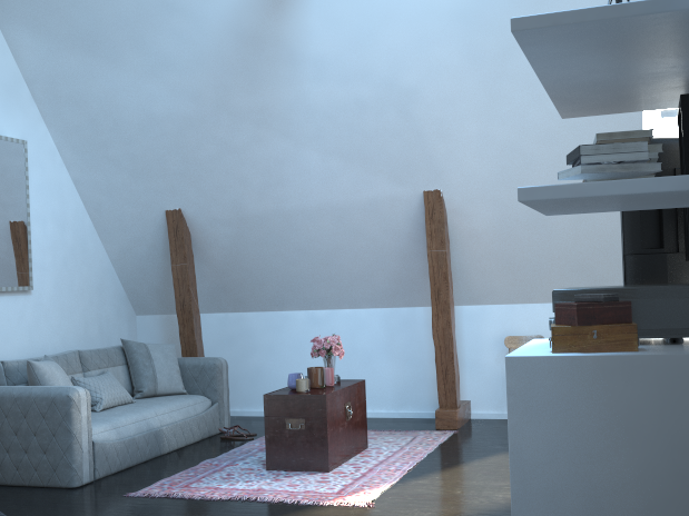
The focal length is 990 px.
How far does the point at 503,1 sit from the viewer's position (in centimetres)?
659

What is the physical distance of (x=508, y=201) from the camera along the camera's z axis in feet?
25.0

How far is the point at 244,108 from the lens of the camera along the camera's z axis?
751cm

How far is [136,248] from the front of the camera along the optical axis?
8702 millimetres

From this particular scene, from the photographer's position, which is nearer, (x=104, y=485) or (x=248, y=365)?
(x=104, y=485)

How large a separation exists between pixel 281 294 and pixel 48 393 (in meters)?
3.12

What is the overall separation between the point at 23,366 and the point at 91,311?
6.72 ft

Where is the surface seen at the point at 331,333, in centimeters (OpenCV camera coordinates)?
(-12, 66, 872)

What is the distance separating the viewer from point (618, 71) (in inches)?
128

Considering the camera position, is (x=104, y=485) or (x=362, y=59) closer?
(x=104, y=485)

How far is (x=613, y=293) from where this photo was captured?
144 inches

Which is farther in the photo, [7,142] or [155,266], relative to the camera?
[155,266]

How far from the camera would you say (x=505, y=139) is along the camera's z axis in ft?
23.9

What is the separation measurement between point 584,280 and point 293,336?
255cm

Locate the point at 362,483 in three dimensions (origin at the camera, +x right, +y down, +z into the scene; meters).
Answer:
(0.10, 1.32, 5.79)

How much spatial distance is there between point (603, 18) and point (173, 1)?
4.99 m

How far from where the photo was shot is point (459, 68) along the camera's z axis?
6.96m

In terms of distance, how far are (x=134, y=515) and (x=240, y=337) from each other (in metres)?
3.91

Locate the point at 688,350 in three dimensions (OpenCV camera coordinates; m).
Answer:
(1.12, 0.31, 3.33)

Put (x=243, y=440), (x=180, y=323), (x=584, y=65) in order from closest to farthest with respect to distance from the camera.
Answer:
(x=584, y=65) < (x=243, y=440) < (x=180, y=323)

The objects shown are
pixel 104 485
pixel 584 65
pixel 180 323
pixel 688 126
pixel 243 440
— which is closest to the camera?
pixel 584 65

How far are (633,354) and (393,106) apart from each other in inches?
168

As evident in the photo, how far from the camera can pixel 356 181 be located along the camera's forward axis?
776 centimetres
